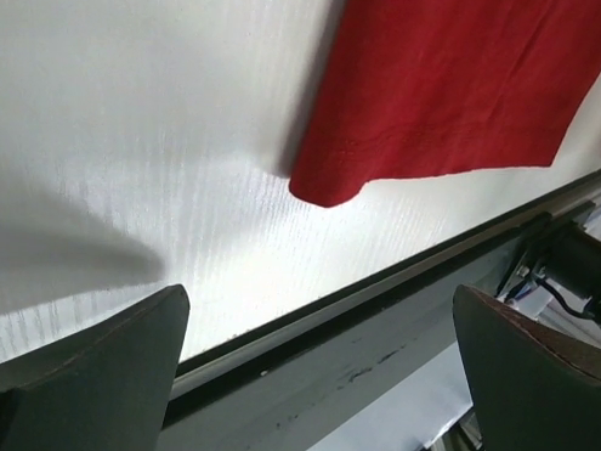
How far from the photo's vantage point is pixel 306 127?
154 millimetres

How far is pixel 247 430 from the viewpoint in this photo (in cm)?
25.9

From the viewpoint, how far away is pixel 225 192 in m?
0.148

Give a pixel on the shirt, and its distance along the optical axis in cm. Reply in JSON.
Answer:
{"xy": [478, 50], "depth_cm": 18.3}

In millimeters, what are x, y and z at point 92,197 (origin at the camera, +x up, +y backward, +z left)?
(7, -118, 50)

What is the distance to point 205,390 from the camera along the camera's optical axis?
0.212 m

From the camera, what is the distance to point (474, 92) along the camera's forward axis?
0.647 feet

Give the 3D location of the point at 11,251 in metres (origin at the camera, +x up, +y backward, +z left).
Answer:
(-0.006, -0.112, 0.067)

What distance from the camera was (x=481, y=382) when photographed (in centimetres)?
11.9

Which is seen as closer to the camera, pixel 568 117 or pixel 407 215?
pixel 407 215

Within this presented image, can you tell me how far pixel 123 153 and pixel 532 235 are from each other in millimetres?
420

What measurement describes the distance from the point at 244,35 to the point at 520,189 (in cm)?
29.0

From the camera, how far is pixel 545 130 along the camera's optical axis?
0.286 metres

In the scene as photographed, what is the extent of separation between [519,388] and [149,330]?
0.086m

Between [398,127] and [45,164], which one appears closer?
[45,164]

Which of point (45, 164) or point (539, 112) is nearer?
point (45, 164)

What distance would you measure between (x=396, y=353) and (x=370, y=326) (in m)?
0.078

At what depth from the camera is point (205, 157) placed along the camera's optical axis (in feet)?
0.441
